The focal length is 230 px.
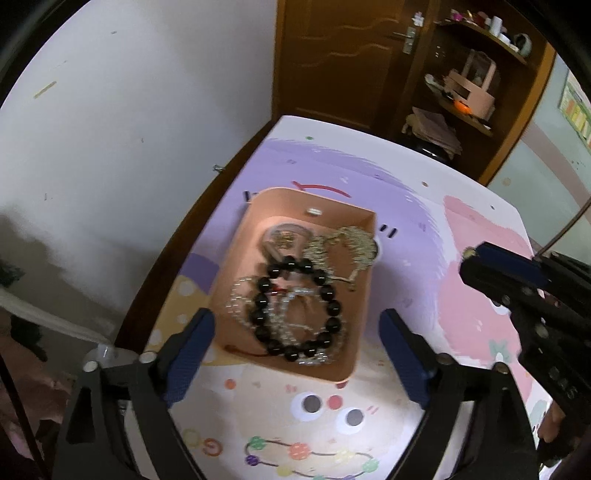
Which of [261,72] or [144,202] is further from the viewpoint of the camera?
[261,72]

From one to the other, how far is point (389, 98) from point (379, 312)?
4.799 feet

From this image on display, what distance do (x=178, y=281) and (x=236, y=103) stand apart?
3.715ft

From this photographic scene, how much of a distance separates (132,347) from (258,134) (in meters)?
1.434

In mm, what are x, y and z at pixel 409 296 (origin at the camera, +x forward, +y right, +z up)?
(237, 134, -53)

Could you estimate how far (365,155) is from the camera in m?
0.372

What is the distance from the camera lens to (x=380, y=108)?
1.206 meters

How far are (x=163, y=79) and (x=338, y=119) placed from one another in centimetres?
120.9

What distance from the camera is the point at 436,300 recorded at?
237mm

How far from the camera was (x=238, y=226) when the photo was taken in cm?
26.6

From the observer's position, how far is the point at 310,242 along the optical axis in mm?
242

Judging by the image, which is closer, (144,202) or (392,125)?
(144,202)

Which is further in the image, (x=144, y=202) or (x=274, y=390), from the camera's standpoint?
(x=144, y=202)

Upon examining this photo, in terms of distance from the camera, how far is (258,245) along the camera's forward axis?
251 mm

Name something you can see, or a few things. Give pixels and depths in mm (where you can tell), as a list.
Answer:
- clear bead bracelet (239, 299)
- white wall (129, 129): 477 mm
- brown door (332, 55)
- wooden shelf (448, 106): 621 mm
- pink tray (254, 225): 249 mm
- black bead bracelet (295, 310)

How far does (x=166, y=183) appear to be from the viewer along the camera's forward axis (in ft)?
2.514

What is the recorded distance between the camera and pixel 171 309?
0.676 ft

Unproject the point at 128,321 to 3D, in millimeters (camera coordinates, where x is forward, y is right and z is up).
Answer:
(724, -684, -290)
